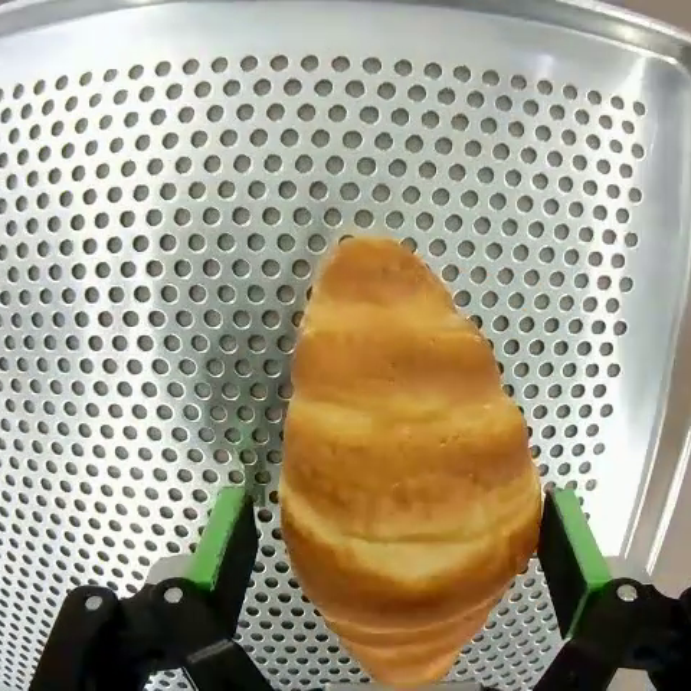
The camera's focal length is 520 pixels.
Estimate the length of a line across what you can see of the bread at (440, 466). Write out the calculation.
Physical span ≈ 5.8 cm
Edge pixels: (284, 452), (536, 475)
Span in pixels = √((536 - 284)² + (475 - 452)²) = 253 px
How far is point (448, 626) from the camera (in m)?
0.114
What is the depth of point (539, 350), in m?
0.152
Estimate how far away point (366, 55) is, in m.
0.122
